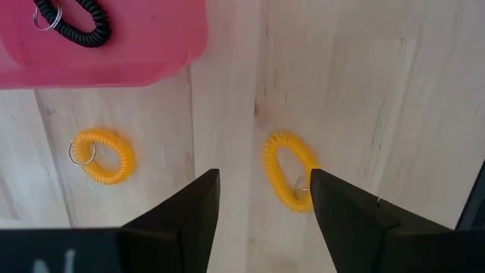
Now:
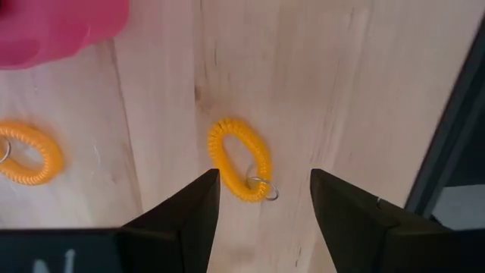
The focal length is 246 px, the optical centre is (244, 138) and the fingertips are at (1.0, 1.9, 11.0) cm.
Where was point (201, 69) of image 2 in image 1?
[261, 90]
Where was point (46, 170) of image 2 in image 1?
[121, 171]
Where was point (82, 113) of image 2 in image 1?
[156, 123]
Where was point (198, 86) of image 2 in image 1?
[258, 104]
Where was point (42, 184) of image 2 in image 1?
[114, 184]
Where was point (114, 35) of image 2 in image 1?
[193, 59]
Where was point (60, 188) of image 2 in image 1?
[128, 188]
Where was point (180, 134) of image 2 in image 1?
[238, 145]
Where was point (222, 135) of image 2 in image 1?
[276, 148]
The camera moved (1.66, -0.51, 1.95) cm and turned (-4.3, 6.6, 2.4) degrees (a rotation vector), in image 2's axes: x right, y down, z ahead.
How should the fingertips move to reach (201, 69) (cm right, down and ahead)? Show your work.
Same point in image 1: (261, 90)
Lens distortion: small
With the camera's turn undone = (261, 90) rotated by (4.3, -6.6, -2.4) degrees = (230, 70)
Parallax in x = 230 - 201 = 29 px
Pixels from centre = 230 - 244 = -14 px
Depth = (focal length × move right - pixels from centre × move ahead) / parallax = (246 × 1.66 - (-14) × 1.95) / 29 = (408.36 - (-27.3)) / 29 = 435.66 / 29 = 15.0 cm
Right of the camera = (x - centre x) × depth / focal length = (201 - 244) × 15.0 / 246 = -2.6 cm
Down from the camera = (y - centre y) × depth / focal length = (69 - 138) × 15.0 / 246 = -4.2 cm
Offset = (right, down, depth) - fingertips = (-2.6, -4.2, 15.0) - (1.0, 1.9, 11.0) = (-3.6, -6.1, 4.0) cm
Between the fingers? no
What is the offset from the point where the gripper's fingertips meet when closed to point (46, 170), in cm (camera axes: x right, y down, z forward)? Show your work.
Same point in image 1: (121, 171)
Lens distortion: small
With the camera's turn undone = (121, 171) rotated by (4.3, -6.6, -2.4) degrees = (86, 160)
Parallax in x = 86 - 46 = 40 px
Pixels from centre = 86 - 244 = -158 px
Depth = (focal length × move right - pixels from centre × move ahead) / parallax = (246 × 1.66 - (-158) × 1.95) / 40 = (408.36 - (-308.1)) / 40 = 716.46 / 40 = 17.9 cm
Right of the camera ≈ -14.6 cm
Down from the camera ≈ 2.3 cm
Offset = (right, down, depth) - fingertips = (-14.6, 2.3, 17.9) - (1.0, 1.9, 11.0) = (-15.6, 0.4, 6.9) cm
Between the fingers? no
